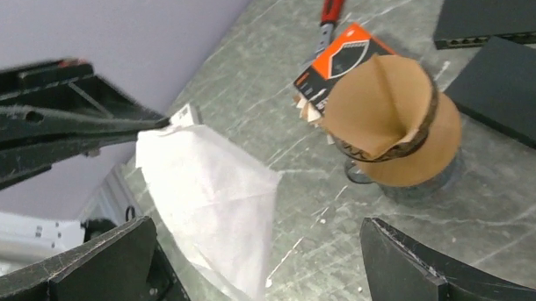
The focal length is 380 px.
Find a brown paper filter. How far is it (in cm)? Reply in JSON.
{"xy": [390, 118], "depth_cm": 41.7}
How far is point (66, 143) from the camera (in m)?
0.250
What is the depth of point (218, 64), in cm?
85.0
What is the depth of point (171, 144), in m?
0.245
